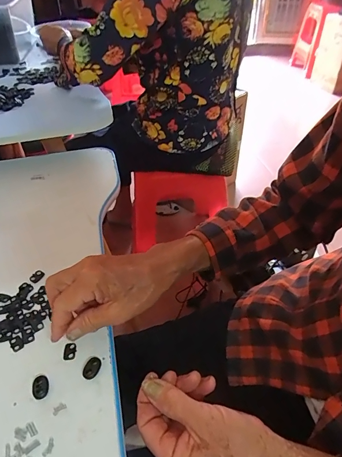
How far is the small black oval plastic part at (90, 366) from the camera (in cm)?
33.1
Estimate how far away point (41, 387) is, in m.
0.317
